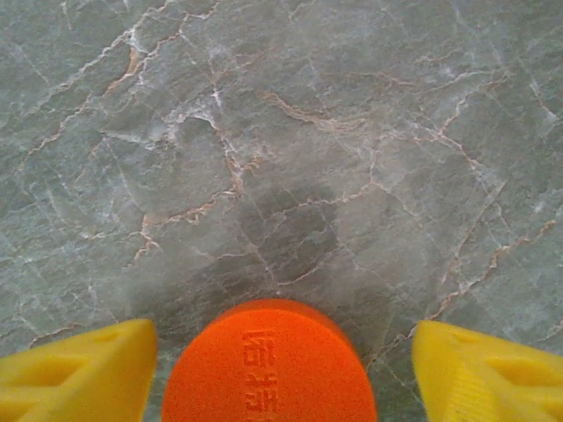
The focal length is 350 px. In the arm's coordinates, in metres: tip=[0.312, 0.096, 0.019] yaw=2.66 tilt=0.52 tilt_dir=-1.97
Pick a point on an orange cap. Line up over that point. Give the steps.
Orange cap: at (273, 360)
Spot straight below the gripper: (286, 337)
Gap right in the image ≈ -0.003 m
Gap up in the image ≈ -0.001 m
Image right, in the arm's axes = (cos(yaw), sin(yaw)) = (cos(2.66), sin(2.66)) = (-0.886, 0.463)
Image up, in the arm's axes = (-sin(yaw), cos(yaw)) = (-0.463, -0.886)
Move = gap right · image right + gap up · image up = -0.003 · (-0.886, 0.463) + (-0.001) · (-0.463, -0.886) = (0.003, -0.001) m
Goal = tip + move = (0.312, 0.096) + (0.003, -0.001) = (0.315, 0.095) m
Distance to move = √(0.003² + (-0.001)²) = 0.003 m
Lined up already (within 0.02 m)? 0.003 < 0.02, so yes
